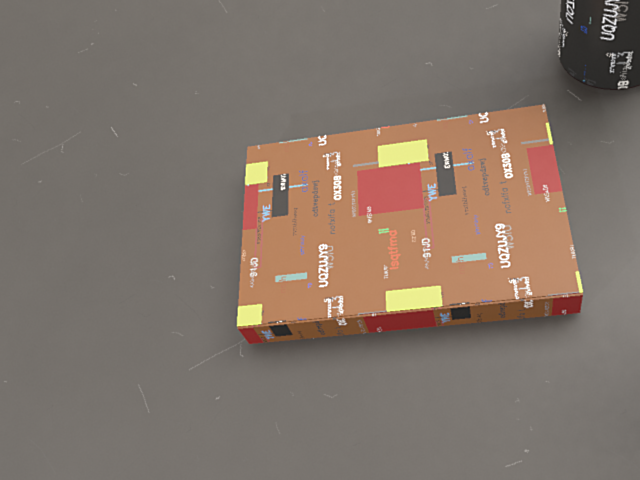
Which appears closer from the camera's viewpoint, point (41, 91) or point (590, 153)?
point (590, 153)

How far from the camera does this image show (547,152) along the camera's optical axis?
423mm

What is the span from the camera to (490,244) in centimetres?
40.2

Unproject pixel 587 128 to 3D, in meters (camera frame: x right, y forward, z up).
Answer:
(0.157, 0.452, 0.066)

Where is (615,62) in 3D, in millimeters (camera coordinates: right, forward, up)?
(168, 437, 101)

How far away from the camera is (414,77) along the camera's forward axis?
501 mm

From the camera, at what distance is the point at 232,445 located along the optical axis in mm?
400

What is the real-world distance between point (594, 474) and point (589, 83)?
23.1 cm

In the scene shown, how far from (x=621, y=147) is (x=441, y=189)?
0.109 m

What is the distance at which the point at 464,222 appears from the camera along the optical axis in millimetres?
412

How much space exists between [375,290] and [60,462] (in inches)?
7.67

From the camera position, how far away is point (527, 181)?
1.367 feet

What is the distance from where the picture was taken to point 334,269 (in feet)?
1.361

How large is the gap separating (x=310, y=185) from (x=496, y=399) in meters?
0.159

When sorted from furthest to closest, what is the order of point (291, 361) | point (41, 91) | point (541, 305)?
1. point (41, 91)
2. point (291, 361)
3. point (541, 305)

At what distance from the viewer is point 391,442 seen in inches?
15.07

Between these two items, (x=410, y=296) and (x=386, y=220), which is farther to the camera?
(x=386, y=220)
